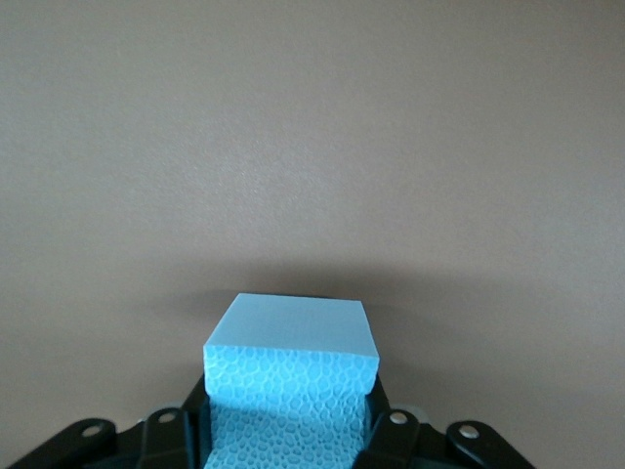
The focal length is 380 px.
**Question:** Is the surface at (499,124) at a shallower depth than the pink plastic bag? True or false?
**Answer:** not in this picture

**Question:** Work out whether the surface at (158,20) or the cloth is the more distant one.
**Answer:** not in this picture

